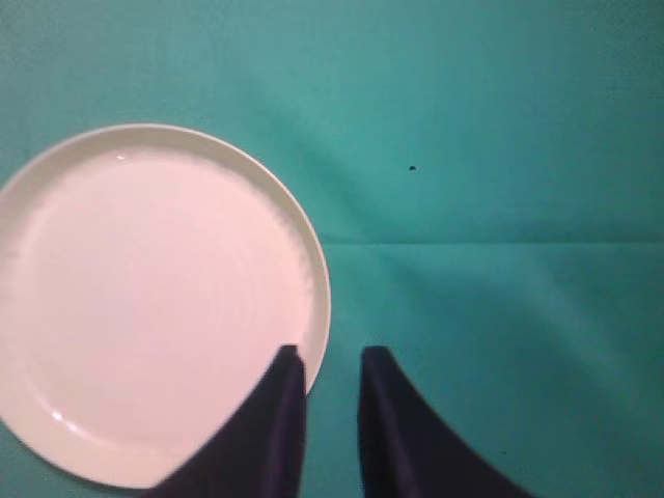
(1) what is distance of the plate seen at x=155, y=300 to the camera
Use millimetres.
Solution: 314 millimetres
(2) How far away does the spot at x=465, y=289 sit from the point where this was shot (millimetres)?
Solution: 326 millimetres
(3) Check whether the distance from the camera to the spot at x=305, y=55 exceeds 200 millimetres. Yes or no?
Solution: yes
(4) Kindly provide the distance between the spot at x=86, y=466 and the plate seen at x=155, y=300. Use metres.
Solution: 0.098 metres
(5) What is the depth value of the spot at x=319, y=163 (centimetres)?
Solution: 32.6 centimetres
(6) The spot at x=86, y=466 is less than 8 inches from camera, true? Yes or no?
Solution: no
